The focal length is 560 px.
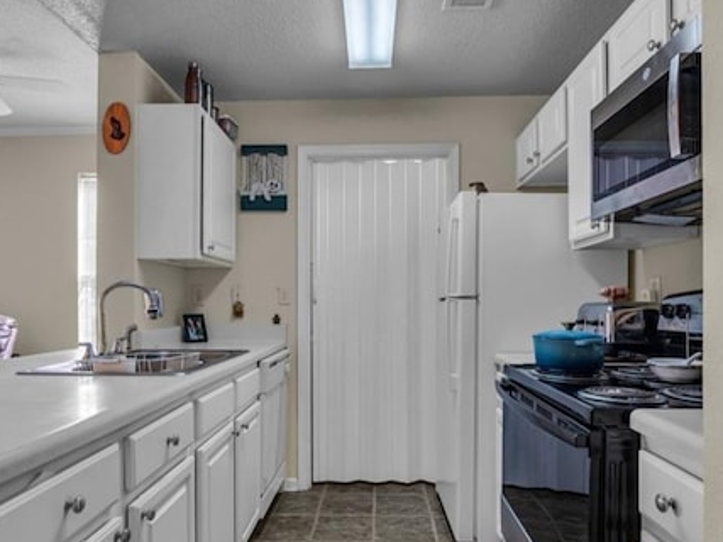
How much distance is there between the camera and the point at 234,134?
11.0 feet

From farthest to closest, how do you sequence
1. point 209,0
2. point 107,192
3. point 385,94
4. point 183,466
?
point 385,94 → point 107,192 → point 209,0 → point 183,466

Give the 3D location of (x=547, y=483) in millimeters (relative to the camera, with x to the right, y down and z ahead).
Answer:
(496, 567, 1459)

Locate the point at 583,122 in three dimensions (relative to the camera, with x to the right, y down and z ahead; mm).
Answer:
(906, -602, 2298)

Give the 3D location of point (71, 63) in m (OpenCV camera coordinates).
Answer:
(-1.70, -1.21, 3.32)

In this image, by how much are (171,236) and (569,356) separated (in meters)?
1.95

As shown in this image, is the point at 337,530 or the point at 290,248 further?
the point at 290,248

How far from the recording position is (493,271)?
2510 millimetres

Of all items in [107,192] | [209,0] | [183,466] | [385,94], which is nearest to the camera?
[183,466]

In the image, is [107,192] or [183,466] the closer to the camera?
[183,466]

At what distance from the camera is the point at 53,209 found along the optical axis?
185 inches

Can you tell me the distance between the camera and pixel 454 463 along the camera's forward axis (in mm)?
2571

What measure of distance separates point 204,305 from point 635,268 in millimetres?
2424

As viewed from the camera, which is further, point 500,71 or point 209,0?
point 500,71

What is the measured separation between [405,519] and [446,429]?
545 mm

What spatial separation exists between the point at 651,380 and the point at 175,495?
135 centimetres

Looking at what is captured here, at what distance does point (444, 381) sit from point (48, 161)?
3.88 meters

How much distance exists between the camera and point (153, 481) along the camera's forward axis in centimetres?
138

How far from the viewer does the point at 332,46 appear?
2774 mm

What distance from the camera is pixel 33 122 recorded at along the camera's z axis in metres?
4.53

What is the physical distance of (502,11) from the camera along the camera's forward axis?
2.45 m

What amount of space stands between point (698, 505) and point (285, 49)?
2.59 metres

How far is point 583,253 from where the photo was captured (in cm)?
255
